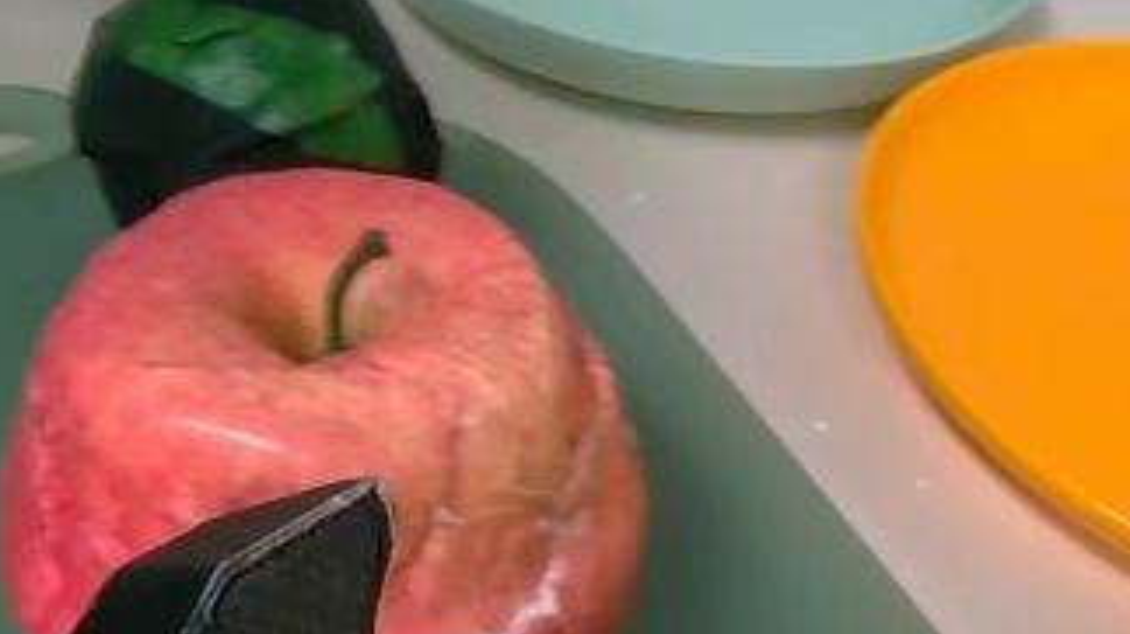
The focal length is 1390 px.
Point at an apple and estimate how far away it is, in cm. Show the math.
Location: (302, 327)
Opposite edges: (46, 325), (629, 607)
Apparent size = √((629 - 46)² + (607 - 325)²) = 648 px
True size ≈ 7.8 cm
Distance from the camera = focal length × true size / apparent size = 1390 × 7.8 / 648 = 16.7 cm
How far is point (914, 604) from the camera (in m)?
0.234
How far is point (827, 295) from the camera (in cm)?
29.2
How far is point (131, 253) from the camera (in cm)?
16.8
